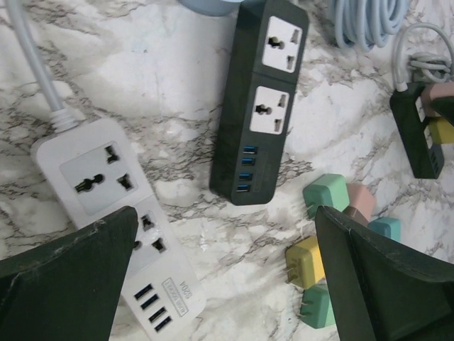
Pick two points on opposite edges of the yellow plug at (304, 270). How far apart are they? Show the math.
Real size ≈ 4.9 cm
Edge pixels: (299, 241), (308, 288)
Apparent size = √((308 - 299)² + (288 - 241)²) = 48 px
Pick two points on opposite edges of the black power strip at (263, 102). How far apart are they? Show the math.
Real size ≈ 5.6 cm
Edge pixels: (224, 96), (291, 107)
Apparent size = √((291 - 224)² + (107 - 96)²) = 68 px
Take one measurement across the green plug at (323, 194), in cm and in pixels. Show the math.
Real size ≈ 5.0 cm
Edge pixels: (304, 200), (346, 189)
Apparent size = √((346 - 304)² + (200 - 189)²) = 43 px
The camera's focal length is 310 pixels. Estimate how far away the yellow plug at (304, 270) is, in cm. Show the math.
Depth = focal length × real size / apparent size = 310 × 4.9 / 48 = 31.6 cm
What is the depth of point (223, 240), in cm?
28.1
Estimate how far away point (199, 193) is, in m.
0.261
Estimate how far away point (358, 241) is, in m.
0.099
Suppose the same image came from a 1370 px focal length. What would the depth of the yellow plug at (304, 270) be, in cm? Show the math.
Depth = focal length × real size / apparent size = 1370 × 4.9 / 48 = 139.9 cm
